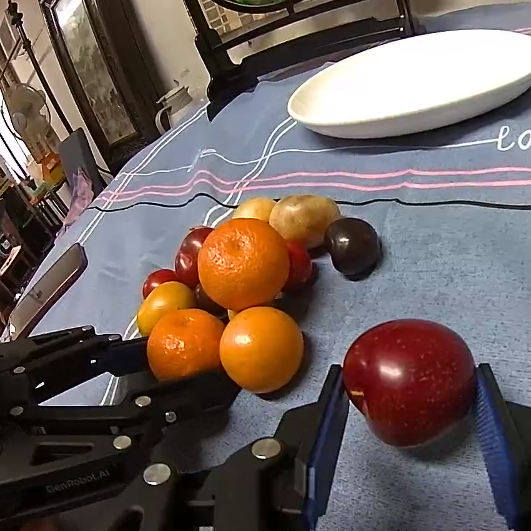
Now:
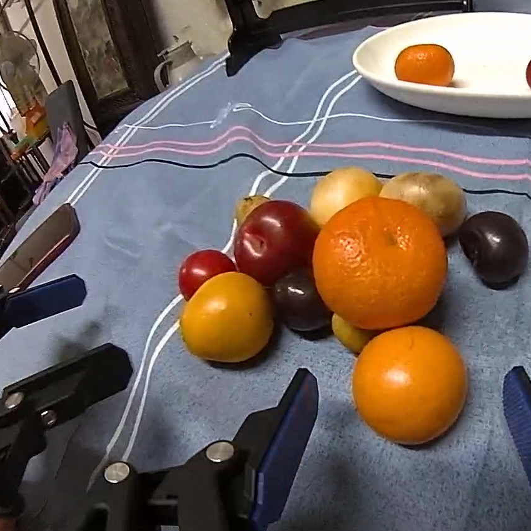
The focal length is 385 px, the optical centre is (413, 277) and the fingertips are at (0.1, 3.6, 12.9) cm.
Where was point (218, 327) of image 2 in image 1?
[156, 318]
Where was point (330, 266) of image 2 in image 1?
[201, 267]
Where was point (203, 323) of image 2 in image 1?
[149, 317]
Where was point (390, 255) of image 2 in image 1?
[234, 256]
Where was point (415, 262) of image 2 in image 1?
[251, 259]
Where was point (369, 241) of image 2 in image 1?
[222, 248]
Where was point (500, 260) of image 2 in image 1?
[349, 256]
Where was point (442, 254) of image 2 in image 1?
[280, 253]
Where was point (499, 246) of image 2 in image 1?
[347, 245]
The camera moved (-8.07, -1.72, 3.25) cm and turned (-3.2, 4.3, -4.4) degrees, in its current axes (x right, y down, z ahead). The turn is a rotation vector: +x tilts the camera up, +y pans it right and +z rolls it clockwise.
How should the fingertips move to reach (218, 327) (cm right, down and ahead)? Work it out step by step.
Match in image 1: (156, 318)
Lens distortion: too large to triangulate
Estimated depth ≈ 13.3 cm
Right of the camera ≈ -7.5 cm
Down from the camera ≈ 1.9 cm
From the fingertips = (right, down, depth) - fingertips = (-7.5, 1.9, 13.3) - (0.1, 3.6, 12.9) = (-7.6, -1.7, 0.4) cm
Between the fingers? no
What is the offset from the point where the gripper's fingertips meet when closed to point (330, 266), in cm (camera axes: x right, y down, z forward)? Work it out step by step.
Match in image 1: (201, 267)
Lens distortion: too large to triangulate
Estimated depth ≈ 11.6 cm
Right of the camera = (x - centre x) × depth / focal length = (330 - 413) × 11.6 / 385 = -2.5 cm
Down from the camera = (y - centre y) × depth / focal length = (266 - 277) × 11.6 / 385 = -0.3 cm
From the fingertips = (right, down, depth) - fingertips = (-2.5, -0.3, 11.6) - (0.1, 3.6, 12.9) = (-2.6, -3.9, -1.3) cm
Between the fingers? no
